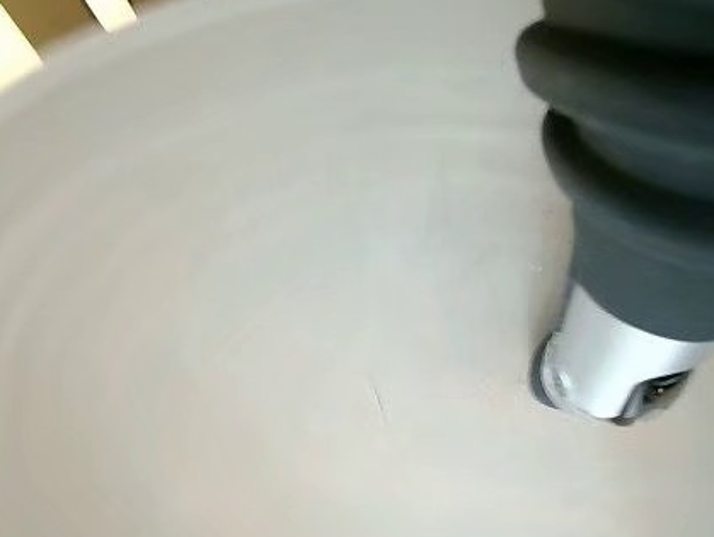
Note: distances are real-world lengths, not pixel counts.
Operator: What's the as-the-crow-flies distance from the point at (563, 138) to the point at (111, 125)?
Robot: 0.062 m
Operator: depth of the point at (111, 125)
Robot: 0.077 m
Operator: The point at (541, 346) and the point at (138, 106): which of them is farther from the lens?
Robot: The point at (541, 346)
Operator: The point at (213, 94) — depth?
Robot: 0.073 m
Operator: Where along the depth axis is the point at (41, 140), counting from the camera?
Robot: 0.078 m
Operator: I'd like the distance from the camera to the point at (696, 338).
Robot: 0.071 m
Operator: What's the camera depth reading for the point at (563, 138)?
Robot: 0.072 m
